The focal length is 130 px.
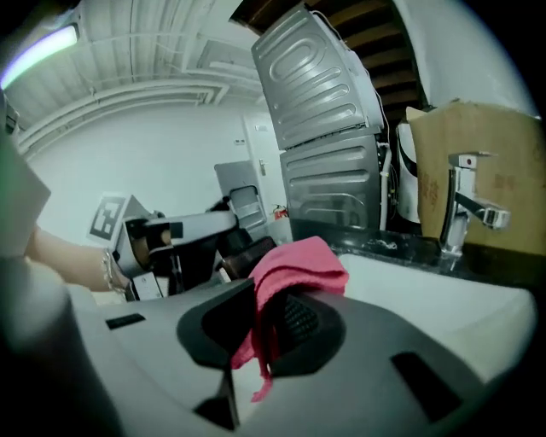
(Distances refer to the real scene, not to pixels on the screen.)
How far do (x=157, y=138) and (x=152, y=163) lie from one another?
366 mm

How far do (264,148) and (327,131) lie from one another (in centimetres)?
218.8

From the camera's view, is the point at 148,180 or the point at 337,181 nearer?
the point at 337,181

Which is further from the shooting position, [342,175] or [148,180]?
[148,180]

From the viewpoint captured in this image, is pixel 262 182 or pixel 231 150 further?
pixel 262 182

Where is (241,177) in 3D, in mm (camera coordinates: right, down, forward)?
(-389, -622, 1965)

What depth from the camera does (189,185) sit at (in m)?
1.64

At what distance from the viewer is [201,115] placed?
1.61m

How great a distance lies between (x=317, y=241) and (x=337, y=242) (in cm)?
18.5

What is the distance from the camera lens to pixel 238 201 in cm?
191.1

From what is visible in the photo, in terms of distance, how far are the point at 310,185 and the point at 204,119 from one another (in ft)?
6.91

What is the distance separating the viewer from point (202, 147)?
66.79 inches

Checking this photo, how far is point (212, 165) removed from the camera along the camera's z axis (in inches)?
71.28

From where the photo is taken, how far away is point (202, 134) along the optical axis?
166.8cm

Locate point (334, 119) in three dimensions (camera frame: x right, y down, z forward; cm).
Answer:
(28.2, -40.7, 42.1)

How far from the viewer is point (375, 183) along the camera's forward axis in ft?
1.33

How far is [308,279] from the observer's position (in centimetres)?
8.9

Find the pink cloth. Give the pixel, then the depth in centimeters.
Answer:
[293, 269], 9.7 centimeters
